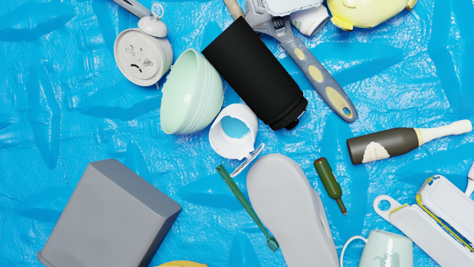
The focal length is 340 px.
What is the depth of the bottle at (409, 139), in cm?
55.1
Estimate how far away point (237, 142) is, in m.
0.52
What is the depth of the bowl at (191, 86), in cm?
59.7
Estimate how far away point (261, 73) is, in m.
0.52
